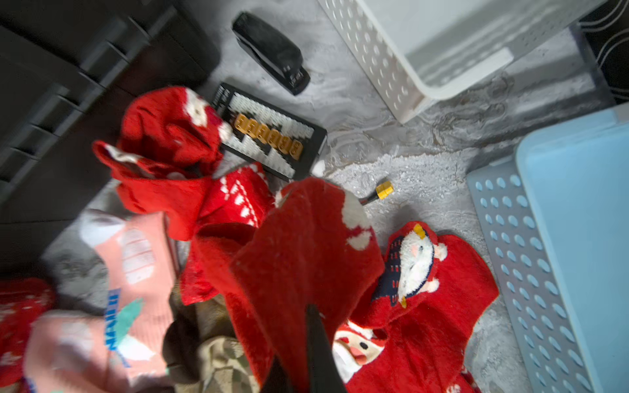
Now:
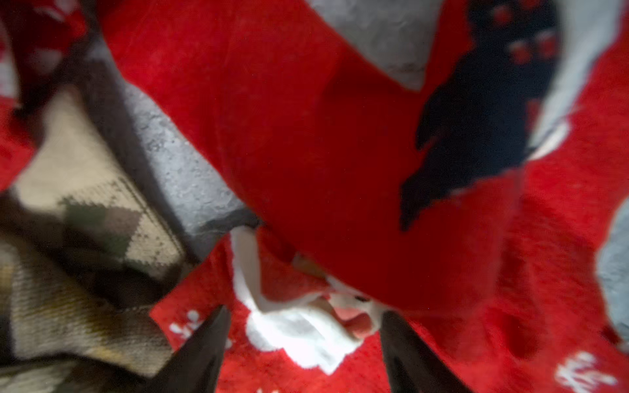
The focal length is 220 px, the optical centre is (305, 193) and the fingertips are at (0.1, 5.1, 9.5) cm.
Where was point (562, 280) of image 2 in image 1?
[443, 347]
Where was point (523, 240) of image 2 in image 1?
[428, 326]
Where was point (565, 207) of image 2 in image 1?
[450, 314]
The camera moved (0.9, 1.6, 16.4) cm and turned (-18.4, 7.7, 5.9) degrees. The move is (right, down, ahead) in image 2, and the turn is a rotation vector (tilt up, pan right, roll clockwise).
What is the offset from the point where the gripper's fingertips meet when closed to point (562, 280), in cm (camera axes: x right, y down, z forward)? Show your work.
Same point in image 1: (443, 347)
Lens distortion: small
Without the rotation = (443, 347) rotated by (18.4, -7.7, -5.9) degrees = (399, 242)
Parallax in x = 399 − 562 = -163 px
Pixels from centre = 399 − 305 = 94 px
Depth = (focal length × move right − pixels from centre × move ahead) ÷ parallax = (220 × 0.9 − 94 × 16.4) ÷ (-163) = (198 − 1541.6) ÷ (-163) = -1343.6 ÷ (-163) = 8.2 cm
Right of the camera ≈ 9.6 cm
Down from the camera ≈ 3.0 cm
Offset = (right, down, depth) − fingertips = (9.6, 3.0, 8.2) − (0.1, 5.1, 9.5) = (9.5, -2.1, -1.3) cm
Would the fingertips close on that exact spot? no
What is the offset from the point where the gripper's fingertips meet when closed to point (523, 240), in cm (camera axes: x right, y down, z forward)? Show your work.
Same point in image 1: (428, 326)
Lens distortion: small
Without the rotation = (428, 326) rotated by (18.4, -7.7, -5.9) degrees = (388, 229)
Parallax in x = 388 − 523 = -135 px
Pixels from centre = 388 − 305 = 83 px
Depth = (focal length × move right − pixels from centre × move ahead) ÷ parallax = (220 × 0.9 − 83 × 16.4) ÷ (-135) = (198 − 1361.2) ÷ (-135) = -1163.2 ÷ (-135) = 8.6 cm
Right of the camera = (x − centre x) × depth ÷ focal length = (523 − 305) × 8.6 ÷ 220 = 8.5 cm
Down from the camera = (y − centre y) × depth ÷ focal length = (240 − 193) × 8.6 ÷ 220 = 1.8 cm
Offset = (right, down, depth) − fingertips = (8.5, 1.8, 8.6) − (0.1, 5.1, 9.5) = (8.4, -3.3, -0.9) cm
Would the fingertips close on that exact spot? no
